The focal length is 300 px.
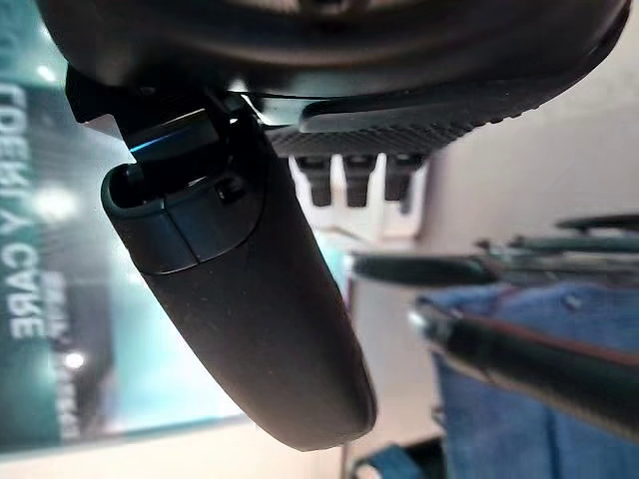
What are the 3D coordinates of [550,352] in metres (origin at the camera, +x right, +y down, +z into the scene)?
(0.101, 0.045, 0.132)

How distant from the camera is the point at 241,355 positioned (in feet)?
0.250

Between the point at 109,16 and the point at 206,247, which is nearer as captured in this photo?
the point at 109,16

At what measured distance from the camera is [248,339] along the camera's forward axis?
74 millimetres

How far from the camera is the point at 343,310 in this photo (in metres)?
0.087

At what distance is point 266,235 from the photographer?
64 mm

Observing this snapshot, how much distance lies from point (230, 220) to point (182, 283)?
0.061 feet

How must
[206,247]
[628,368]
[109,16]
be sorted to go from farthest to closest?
1. [628,368]
2. [206,247]
3. [109,16]

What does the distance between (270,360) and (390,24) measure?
7.3cm

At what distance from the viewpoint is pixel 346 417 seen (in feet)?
0.292

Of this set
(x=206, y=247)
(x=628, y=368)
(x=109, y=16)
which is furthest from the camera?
(x=628, y=368)

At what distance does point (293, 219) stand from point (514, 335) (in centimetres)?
14.4

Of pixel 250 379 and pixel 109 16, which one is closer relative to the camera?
pixel 109 16

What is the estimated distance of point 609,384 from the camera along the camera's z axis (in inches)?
4.23

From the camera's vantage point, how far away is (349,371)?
0.291 ft

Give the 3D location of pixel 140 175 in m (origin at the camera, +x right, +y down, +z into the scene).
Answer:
(-0.037, -0.015, 0.062)

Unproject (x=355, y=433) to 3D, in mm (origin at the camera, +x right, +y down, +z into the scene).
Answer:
(11, 57, 93)

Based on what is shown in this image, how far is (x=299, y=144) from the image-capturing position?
8.4cm

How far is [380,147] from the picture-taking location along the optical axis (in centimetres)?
8.4

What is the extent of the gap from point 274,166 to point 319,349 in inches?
1.91

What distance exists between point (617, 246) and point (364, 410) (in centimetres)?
41.0

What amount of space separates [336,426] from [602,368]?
0.105m

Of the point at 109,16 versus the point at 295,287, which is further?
the point at 295,287
